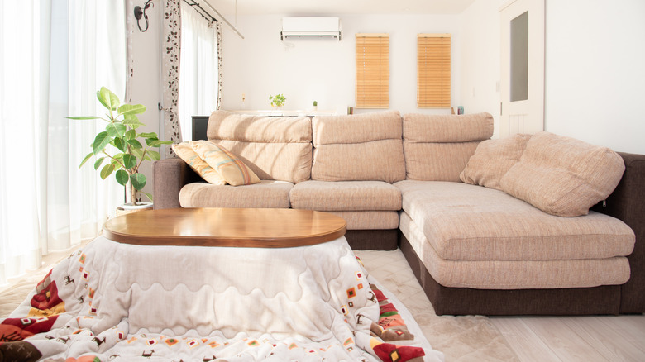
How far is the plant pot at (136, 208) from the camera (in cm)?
299.4
